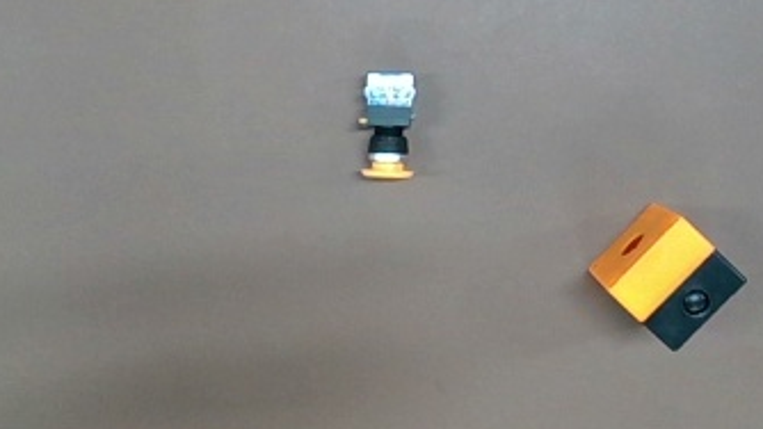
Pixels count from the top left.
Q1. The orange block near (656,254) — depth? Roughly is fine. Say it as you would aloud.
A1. fifty-nine centimetres

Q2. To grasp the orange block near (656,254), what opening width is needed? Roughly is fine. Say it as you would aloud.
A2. seven centimetres

